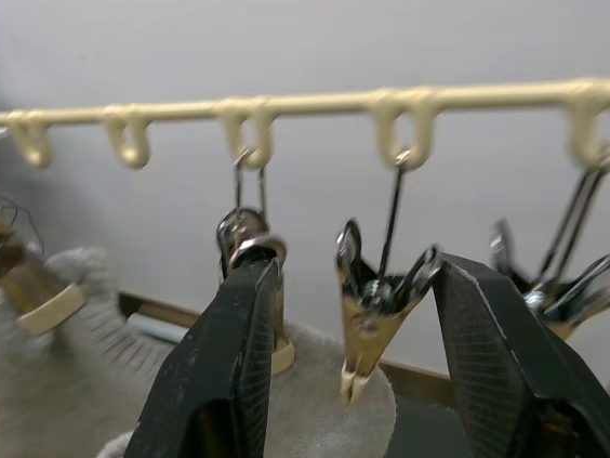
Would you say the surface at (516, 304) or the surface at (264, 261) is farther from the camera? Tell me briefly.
The surface at (264, 261) is further away.
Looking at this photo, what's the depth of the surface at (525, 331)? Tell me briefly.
It's roughly 6.8 centimetres from the lens.
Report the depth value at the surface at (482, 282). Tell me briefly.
Estimated at 8.1 centimetres.
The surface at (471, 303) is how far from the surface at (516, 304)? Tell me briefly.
About 0.9 centimetres, straight-line.
